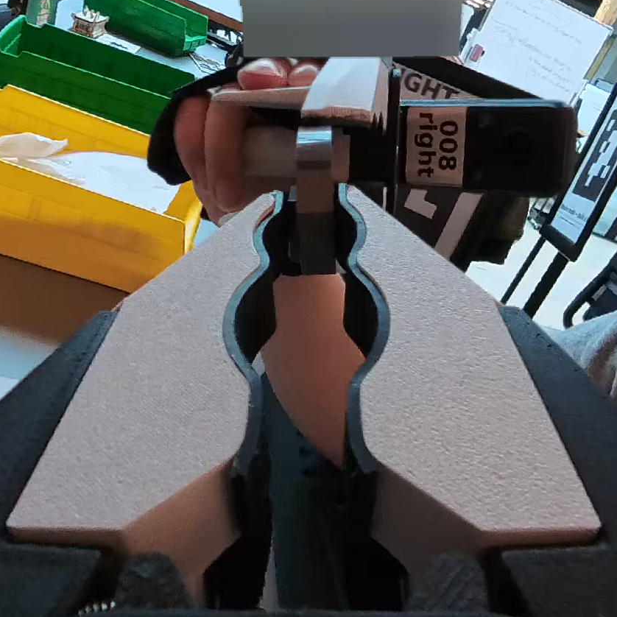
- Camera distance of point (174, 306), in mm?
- 97 mm
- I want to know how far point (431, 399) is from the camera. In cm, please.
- 8.1 cm
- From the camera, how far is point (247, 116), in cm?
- 23.1 cm
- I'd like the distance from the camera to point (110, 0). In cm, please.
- 144.2 cm
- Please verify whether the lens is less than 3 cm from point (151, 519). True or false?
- False
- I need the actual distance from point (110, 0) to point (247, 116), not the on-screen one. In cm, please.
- 148.6 cm
